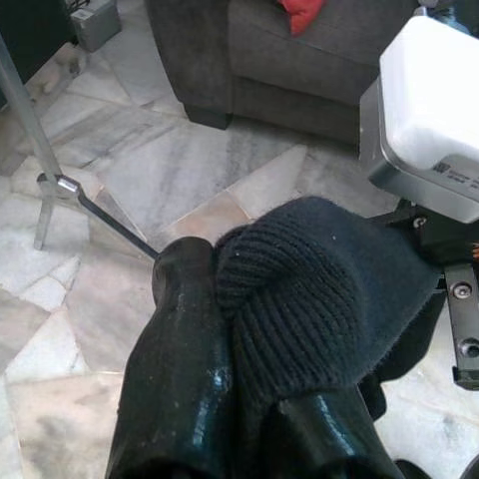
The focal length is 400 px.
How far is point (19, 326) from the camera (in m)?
0.873
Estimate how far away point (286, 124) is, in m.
1.014
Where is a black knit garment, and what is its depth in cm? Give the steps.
Location: (320, 286)
Edge pixels: (249, 226), (355, 383)
Size in the image = √((355 − 249)² + (383 − 226)²) = 189 px
Real size ≈ 3.1 cm
Depth = focal length × real size / size in the image = 400 × 3.1 / 189 = 6.6 cm
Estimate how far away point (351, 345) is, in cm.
6.3
